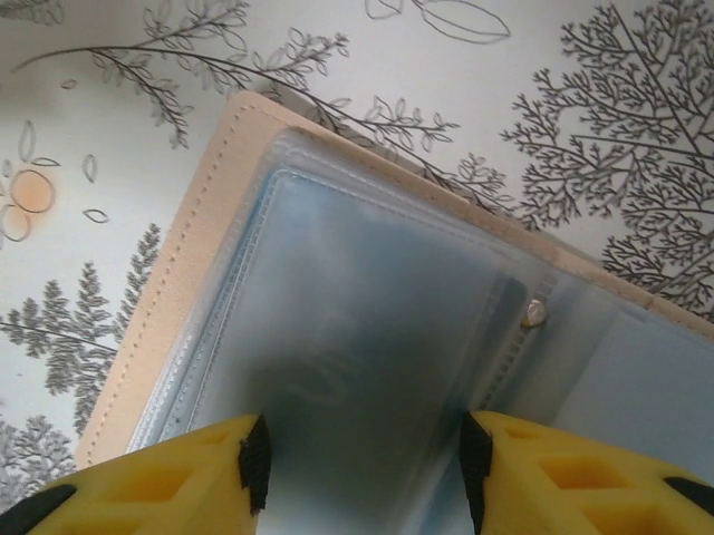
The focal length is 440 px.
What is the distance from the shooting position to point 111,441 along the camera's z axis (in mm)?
115

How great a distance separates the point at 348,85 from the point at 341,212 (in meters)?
0.033

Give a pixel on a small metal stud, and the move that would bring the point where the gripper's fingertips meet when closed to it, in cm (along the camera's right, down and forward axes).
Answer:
(536, 313), offset (3.5, -2.6, -0.3)

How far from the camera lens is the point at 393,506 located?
3.76 inches

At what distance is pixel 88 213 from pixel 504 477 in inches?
4.48

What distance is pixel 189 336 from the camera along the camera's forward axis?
0.108m

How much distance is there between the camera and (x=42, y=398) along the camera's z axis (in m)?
0.117

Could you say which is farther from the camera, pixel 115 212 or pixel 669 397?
pixel 115 212

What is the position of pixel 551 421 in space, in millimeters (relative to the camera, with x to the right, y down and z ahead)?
(40, 33, 91)

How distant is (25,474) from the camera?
120 millimetres

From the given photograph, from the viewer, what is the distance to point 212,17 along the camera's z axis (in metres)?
0.105

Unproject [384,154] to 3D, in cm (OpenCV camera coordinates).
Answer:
(0.6, -2.6, 10.1)

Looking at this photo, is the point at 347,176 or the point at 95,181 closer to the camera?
the point at 347,176

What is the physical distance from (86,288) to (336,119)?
0.258 feet

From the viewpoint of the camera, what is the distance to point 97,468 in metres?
0.068

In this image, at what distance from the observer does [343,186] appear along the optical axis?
0.091 meters

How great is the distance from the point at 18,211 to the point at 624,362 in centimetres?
15.2
